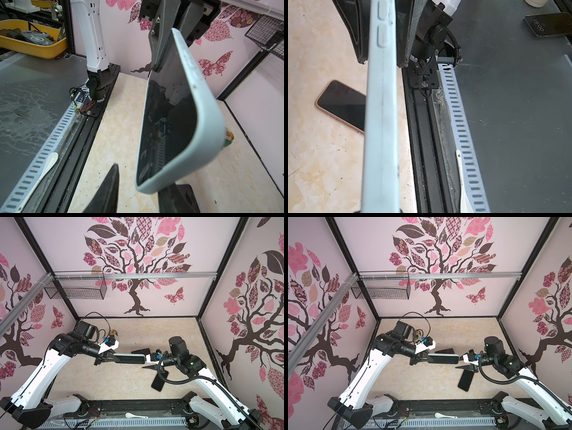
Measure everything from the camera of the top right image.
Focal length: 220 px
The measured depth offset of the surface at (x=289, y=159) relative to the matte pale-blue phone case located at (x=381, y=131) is 30.0 cm.
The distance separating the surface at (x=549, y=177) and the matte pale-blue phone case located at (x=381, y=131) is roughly 53.2 cm.
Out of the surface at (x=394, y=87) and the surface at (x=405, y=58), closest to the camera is the surface at (x=394, y=87).
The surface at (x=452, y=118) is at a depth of 52.4 cm.
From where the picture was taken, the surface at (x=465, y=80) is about 58.6 cm away.
